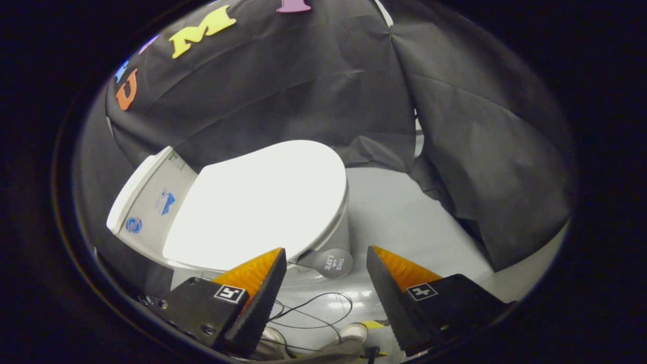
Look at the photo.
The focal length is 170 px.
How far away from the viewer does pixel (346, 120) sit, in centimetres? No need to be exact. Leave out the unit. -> 78
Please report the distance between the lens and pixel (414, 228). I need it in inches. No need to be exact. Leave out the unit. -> 21
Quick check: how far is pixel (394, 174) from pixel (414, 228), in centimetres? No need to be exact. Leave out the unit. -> 34
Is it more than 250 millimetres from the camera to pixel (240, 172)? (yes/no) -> yes
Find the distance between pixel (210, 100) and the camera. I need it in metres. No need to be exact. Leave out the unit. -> 0.64
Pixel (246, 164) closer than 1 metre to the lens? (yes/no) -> yes
